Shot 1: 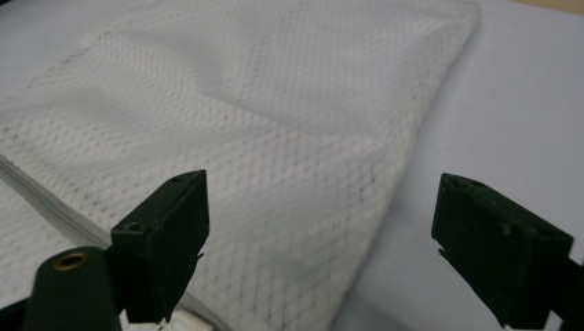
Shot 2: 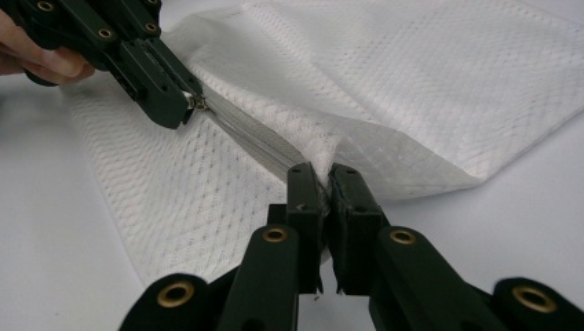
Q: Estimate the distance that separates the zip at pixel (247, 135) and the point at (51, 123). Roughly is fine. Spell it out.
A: one hundred ninety-one millimetres
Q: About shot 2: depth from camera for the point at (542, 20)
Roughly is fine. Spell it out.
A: two hundred forty millimetres
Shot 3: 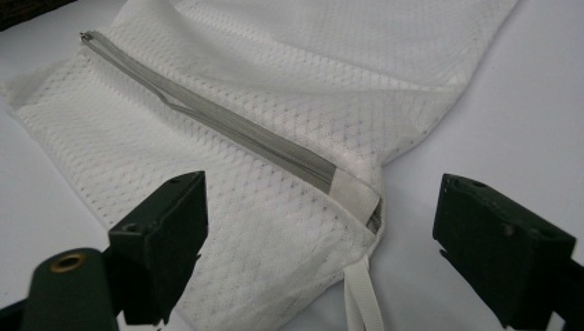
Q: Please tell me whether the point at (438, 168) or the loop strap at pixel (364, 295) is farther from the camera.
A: the point at (438, 168)
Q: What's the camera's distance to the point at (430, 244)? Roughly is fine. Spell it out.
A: one hundred twenty-seven millimetres
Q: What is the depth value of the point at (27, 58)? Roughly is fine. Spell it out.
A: two hundred seventy-nine millimetres
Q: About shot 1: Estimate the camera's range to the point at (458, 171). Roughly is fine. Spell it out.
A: one hundred sixty-six millimetres
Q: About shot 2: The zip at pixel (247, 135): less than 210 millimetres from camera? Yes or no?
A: yes
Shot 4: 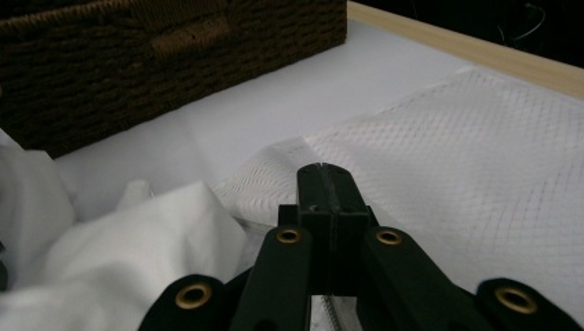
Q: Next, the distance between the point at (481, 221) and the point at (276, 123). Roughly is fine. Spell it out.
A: one hundred eighty-five millimetres
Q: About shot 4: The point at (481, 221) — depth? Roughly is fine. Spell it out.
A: one hundred eighty-two millimetres
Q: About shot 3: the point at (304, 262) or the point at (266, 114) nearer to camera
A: the point at (304, 262)
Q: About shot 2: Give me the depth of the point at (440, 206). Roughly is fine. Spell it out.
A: one hundred forty-five millimetres
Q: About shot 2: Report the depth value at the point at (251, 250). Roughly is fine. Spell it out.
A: sixty-four millimetres
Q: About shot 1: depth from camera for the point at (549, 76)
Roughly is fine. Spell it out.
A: two hundred one millimetres
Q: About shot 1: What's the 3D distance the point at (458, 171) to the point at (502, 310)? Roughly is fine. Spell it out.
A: one hundred ten millimetres
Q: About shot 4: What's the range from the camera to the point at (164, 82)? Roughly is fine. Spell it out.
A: three hundred eleven millimetres
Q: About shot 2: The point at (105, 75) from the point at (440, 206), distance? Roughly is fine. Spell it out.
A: two hundred sixty-eight millimetres
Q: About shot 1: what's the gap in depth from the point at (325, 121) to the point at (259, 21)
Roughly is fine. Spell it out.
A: sixty-five millimetres
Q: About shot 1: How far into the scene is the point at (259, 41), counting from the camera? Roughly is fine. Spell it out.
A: two hundred forty millimetres
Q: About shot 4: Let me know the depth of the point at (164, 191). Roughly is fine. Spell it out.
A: two hundred forty-six millimetres
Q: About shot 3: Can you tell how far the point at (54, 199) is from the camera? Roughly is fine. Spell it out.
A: one hundred sixty-eight millimetres
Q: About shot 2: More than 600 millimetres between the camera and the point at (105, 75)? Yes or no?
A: no
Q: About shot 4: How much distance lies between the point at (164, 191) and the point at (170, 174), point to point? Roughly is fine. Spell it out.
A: twenty millimetres
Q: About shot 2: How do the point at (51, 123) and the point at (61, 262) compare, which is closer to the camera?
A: the point at (61, 262)
